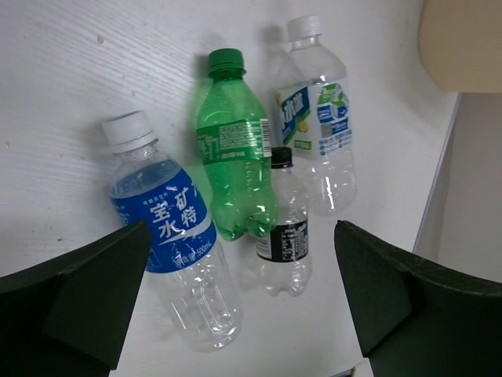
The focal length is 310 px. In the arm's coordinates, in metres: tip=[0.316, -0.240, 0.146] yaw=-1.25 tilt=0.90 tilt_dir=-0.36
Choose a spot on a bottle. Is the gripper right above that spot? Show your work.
Bottle: pixel (152, 190)
Where the gripper would land: (173, 196)
Error right in the picture ≈ -0.013 m
Error up in the picture ≈ 0.005 m
Picture right, in the arm's axes = (cos(yaw), sin(yaw)) = (cos(-1.25), sin(-1.25)) = (0.315, -0.949)
Picture up, in the arm's axes = (-sin(yaw), cos(yaw)) = (0.949, 0.315)
Move = error right × picture right + error up × picture up = -0.013 × (0.315, -0.949) + 0.005 × (0.949, 0.315) = (0.001, 0.014) m
New position = tip + move = (0.316, -0.240) + (0.001, 0.014) = (0.317, -0.226) m
Distance to move = √(0.001² + 0.014²) = 0.014 m
Lined up (within 0.02 m)? 0.014 < 0.02, so yes
